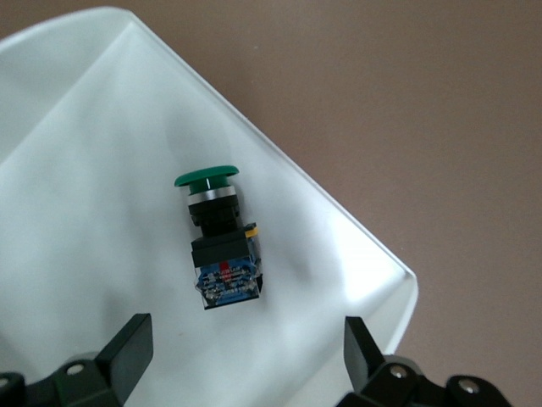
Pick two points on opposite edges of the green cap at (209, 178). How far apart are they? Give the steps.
True size ≈ 3.7 cm
Edge pixels: (177, 186), (238, 172)
Size in pixels = √((238 − 177)² + (186 − 172)²) = 63 px
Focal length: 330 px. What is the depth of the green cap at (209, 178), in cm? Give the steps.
Depth = focal length × true size / size in pixels = 330 × 3.7 / 63 = 19.4 cm
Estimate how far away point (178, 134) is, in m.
0.22
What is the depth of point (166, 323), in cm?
21.7
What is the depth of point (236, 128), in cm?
21.6
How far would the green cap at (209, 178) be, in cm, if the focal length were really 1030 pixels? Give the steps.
Depth = focal length × true size / size in pixels = 1030 × 3.7 / 63 = 60.5 cm
